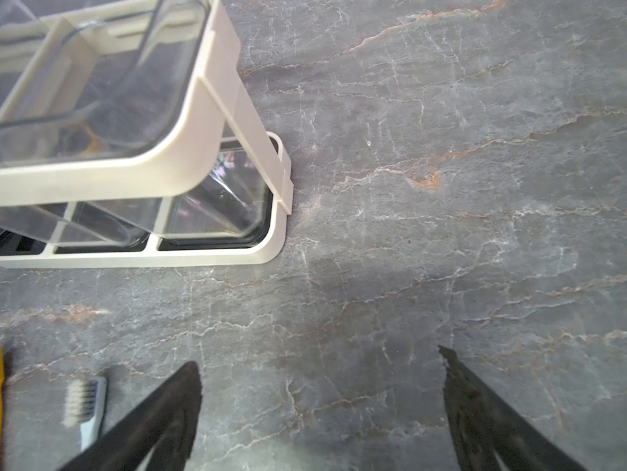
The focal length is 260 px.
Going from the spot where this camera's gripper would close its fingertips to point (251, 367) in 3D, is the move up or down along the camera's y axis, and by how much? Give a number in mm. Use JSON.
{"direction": "down", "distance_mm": 19}

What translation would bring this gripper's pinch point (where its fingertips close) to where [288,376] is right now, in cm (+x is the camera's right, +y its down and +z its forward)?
(-1.6, 2.1, 4.5)

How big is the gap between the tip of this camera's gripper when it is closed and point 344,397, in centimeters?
4.7

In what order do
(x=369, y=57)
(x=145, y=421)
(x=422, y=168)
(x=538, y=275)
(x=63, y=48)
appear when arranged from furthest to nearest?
1. (x=369, y=57)
2. (x=422, y=168)
3. (x=538, y=275)
4. (x=63, y=48)
5. (x=145, y=421)

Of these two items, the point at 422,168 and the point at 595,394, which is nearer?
the point at 595,394

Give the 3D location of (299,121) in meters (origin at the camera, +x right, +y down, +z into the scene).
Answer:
(-0.010, -0.082, 0.200)

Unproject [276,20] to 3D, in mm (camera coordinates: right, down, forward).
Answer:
(-35, -194, 251)

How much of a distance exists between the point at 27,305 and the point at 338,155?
0.784 feet

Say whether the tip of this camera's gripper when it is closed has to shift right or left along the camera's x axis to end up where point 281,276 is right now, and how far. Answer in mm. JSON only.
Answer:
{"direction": "left", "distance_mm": 22}

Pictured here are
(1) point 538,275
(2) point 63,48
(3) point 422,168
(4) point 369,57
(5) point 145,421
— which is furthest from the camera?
(4) point 369,57

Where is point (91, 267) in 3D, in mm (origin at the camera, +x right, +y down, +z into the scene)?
(-156, 21, 190)

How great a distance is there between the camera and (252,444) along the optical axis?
0.440 feet

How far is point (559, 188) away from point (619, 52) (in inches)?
4.43

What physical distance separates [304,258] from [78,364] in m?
0.152

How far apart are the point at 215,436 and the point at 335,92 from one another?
0.221 metres

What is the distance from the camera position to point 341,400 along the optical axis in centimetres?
13.2

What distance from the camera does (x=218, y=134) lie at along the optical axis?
94 millimetres

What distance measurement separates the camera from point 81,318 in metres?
0.178

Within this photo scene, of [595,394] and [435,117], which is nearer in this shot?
[595,394]

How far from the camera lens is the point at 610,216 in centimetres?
13.6

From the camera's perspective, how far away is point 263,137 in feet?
0.439

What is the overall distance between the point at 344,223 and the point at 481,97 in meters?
0.126

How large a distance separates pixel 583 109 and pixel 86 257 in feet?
1.066

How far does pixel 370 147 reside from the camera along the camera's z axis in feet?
0.590

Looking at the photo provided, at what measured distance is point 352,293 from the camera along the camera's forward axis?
0.488 ft

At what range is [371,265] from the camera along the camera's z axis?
152 millimetres
